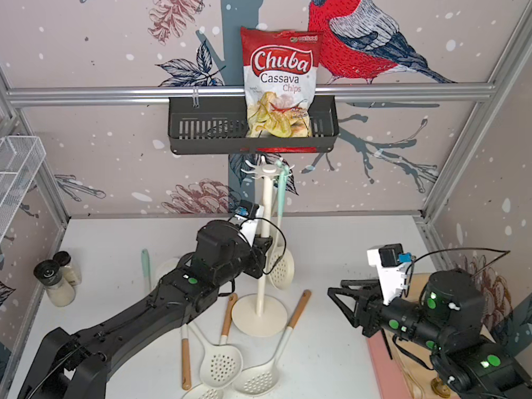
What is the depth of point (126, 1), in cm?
81.9
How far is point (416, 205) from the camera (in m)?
1.25
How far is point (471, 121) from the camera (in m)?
1.02
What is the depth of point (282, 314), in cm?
96.9
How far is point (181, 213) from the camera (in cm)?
127.9
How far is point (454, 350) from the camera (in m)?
0.54
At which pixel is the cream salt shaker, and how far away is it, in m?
(71, 276), 1.027 m
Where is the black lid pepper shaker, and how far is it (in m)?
(47, 272), 0.957 m
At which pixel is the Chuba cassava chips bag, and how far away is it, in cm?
(281, 67), 83.0 cm
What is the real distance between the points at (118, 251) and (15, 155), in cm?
36.8
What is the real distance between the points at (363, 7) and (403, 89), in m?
0.22
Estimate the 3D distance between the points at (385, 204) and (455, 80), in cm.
41.1
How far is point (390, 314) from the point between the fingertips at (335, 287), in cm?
11.7
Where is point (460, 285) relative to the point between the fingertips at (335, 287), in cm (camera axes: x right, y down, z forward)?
12.1, -2.1, -17.5
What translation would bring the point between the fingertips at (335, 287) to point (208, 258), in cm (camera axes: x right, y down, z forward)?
-22.8, -5.6, -6.5
